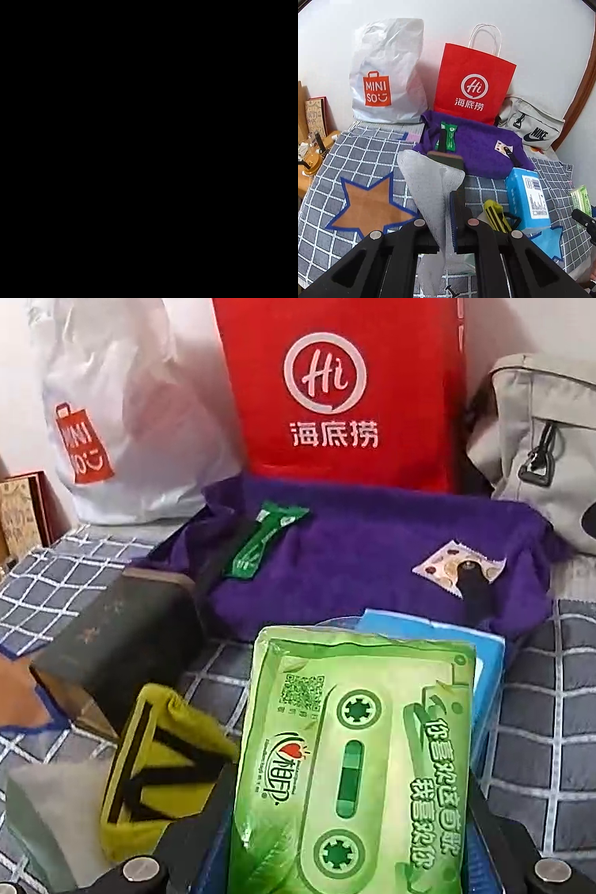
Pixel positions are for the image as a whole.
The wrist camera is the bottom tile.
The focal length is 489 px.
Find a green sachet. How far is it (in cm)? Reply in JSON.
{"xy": [257, 541], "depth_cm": 46.8}
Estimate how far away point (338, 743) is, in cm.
10.2
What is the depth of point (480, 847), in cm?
8.5
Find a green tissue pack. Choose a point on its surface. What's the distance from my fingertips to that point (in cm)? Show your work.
Where the fingertips would meet: pixel (351, 786), depth ≈ 12.9 cm
Green tissue pack: pixel (354, 787), depth ≈ 9.7 cm
Ahead = object depth − fingertip depth = 9.7 − 12.9 = -3.2 cm
Right of the fingertips ≈ 0.0 cm
Down from the fingertips ≈ -0.9 cm
Straight-line distance = √(ahead² + right² + down²) = √((-3.2)² + 0.0² + (-0.9)²) = 3.3 cm
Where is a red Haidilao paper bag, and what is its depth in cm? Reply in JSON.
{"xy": [345, 367], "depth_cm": 40.2}
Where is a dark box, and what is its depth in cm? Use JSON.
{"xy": [123, 635], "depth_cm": 30.4}
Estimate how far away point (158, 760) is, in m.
0.24
